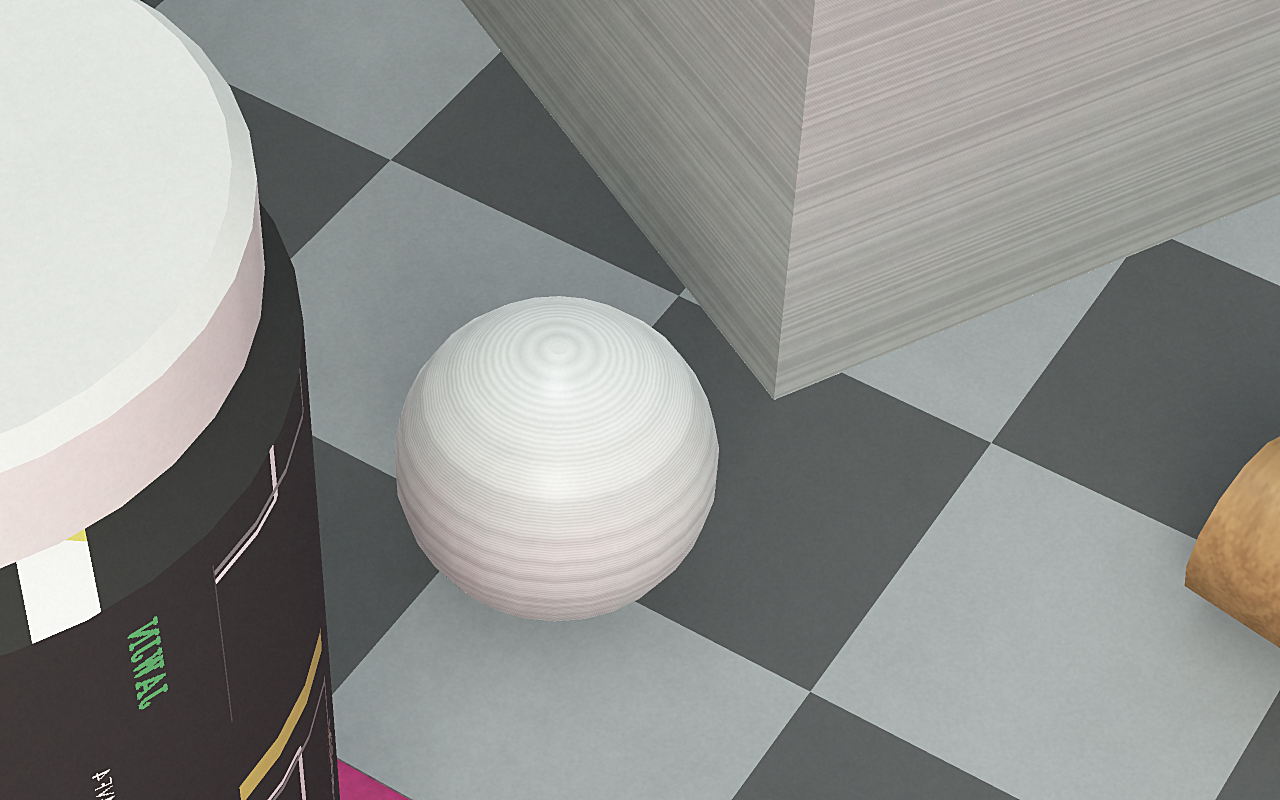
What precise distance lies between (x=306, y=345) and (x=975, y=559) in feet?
0.336

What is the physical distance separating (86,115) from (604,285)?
0.187 meters

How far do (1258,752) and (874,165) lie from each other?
93 millimetres

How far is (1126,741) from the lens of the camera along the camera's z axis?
0.379 metres

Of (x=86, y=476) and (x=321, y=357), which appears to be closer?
(x=86, y=476)

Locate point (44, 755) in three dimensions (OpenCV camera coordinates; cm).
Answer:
(-5.1, 3.1, 24.7)

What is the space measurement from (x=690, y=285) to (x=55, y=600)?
20.4 centimetres

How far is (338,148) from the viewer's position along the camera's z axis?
0.449 metres

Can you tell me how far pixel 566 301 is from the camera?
375 mm

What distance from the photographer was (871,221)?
1.311 ft

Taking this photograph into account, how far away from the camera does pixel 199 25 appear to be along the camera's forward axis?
46.8cm

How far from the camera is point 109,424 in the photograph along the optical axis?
22.9 cm

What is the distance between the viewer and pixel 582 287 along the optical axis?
431mm

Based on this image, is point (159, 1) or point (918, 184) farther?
point (159, 1)

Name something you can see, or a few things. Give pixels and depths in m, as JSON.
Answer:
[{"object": "ball", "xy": [556, 458], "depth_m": 0.359}]

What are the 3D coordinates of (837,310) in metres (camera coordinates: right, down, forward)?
(0.028, -0.013, 0.410)

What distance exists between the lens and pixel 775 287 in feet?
1.322

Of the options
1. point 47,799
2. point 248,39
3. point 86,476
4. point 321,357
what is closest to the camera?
point 86,476
